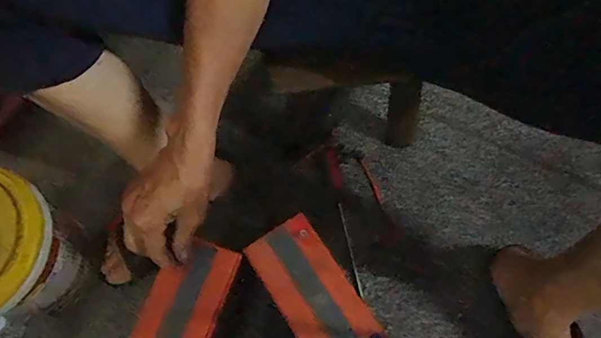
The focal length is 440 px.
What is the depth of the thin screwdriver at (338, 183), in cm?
65.6
